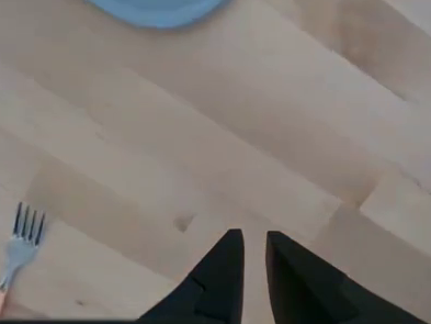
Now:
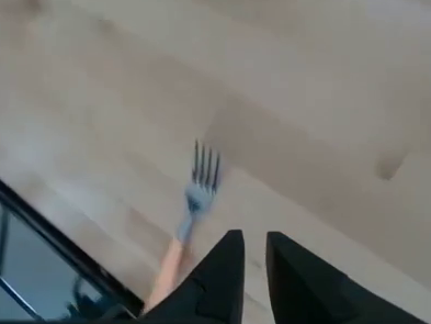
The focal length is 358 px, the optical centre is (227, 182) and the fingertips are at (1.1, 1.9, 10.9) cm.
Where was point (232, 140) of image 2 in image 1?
[52, 198]
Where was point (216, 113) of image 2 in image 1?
[38, 177]
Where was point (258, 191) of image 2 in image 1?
[81, 242]
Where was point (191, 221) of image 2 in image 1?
[13, 271]
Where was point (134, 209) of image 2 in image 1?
out of view
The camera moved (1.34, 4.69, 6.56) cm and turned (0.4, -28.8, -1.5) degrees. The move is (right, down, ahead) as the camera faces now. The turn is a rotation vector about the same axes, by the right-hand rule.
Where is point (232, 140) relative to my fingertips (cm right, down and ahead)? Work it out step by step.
Same point in image 1: (52, 198)
Lens distortion: small
With the camera's turn undone = (52, 198) rotated by (-0.4, 28.8, 1.5) degrees = (244, 197)
Parallax in y = 197 - 140 = 57 px
Pixels from centre = 197 - 182 = 15 px
Depth = (focal length * move down - pixels from centre * move ahead) / parallax = (358 * 4.69 - 15 * 6.56) / 57 = (1679.02 - 98.4) / 57 = 1580.62 / 57 = 27.7 cm
Right of the camera = (x - centre x) * depth / focal length = (232 - 227) * 27.7 / 358 = 0.4 cm
Down from the camera = (y - centre y) * depth / focal length = (140 - 182) * 27.7 / 358 = -3.2 cm
From the fingertips = (right, down, depth) - fingertips = (0.4, -3.2, 27.7) - (1.1, 1.9, 10.9) = (-0.7, -5.1, 16.8) cm
Would the fingertips close on that exact spot? no
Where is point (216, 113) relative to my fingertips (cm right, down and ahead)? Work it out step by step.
Same point in image 1: (38, 177)
Lens distortion: small
With the camera's turn undone = (38, 177) rotated by (-0.4, 28.8, 1.5) degrees = (233, 178)
Parallax in y = 178 - 113 = 65 px
Pixels from centre = 178 - 182 = -4 px
Depth = (focal length * move down - pixels from centre * move ahead) / parallax = (358 * 4.69 - (-4) * 6.56) / 65 = (1679.02 - (-26.24)) / 65 = 1705.26 / 65 = 26.2 cm
Right of the camera = (x - centre x) * depth / focal length = (216 - 227) * 26.2 / 358 = -0.8 cm
Down from the camera = (y - centre y) * depth / focal length = (113 - 182) * 26.2 / 358 = -5.0 cm
From the fingertips = (right, down, depth) - fingertips = (-0.8, -5.0, 26.2) - (1.1, 1.9, 10.9) = (-1.9, -6.9, 15.3) cm
Would the fingertips close on that exact spot? no
